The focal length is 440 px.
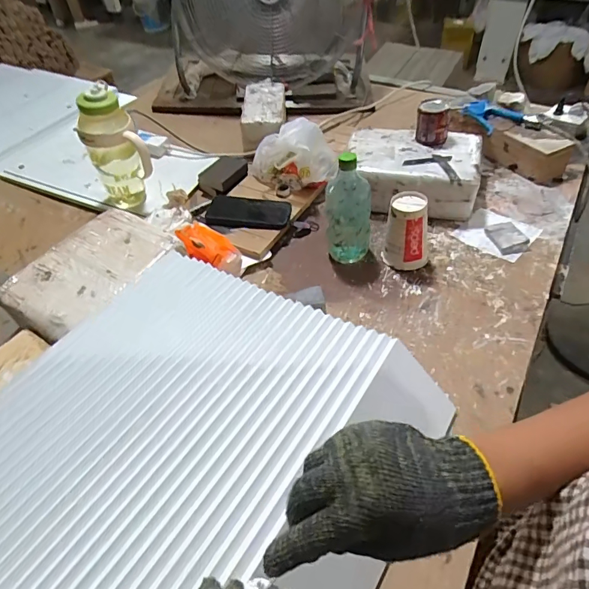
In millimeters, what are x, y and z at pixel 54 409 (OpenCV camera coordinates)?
(-308, 148, 560)

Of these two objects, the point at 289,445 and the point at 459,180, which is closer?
the point at 289,445

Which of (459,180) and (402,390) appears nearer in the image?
(402,390)

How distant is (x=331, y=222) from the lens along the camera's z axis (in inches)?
30.15

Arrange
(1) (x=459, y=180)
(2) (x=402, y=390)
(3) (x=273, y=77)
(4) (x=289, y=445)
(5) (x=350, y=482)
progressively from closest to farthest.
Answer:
(5) (x=350, y=482) < (4) (x=289, y=445) < (2) (x=402, y=390) < (1) (x=459, y=180) < (3) (x=273, y=77)

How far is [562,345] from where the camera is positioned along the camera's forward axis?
1.534 m

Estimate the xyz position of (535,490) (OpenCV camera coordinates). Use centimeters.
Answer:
(16.4, 13.4, 29.8)

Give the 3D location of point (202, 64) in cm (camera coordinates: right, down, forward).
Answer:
(-27.9, -69.6, 132.1)

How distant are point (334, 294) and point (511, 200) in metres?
0.443

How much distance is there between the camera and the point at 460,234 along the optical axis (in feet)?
2.784

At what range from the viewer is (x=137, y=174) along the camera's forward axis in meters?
0.912

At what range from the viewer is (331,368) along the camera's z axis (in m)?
0.559

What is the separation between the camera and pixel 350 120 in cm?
122.8

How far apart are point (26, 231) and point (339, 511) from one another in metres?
0.958

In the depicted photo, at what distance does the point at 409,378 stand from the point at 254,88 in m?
0.935

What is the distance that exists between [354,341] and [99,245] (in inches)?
19.08

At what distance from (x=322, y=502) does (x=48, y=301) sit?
1.907 feet

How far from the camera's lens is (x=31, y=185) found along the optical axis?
104.6cm

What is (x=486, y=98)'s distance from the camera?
41.50 inches

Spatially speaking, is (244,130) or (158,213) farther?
(244,130)

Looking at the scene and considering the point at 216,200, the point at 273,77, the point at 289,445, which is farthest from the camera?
the point at 273,77

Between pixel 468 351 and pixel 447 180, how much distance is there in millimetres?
346

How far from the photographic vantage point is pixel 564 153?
926mm
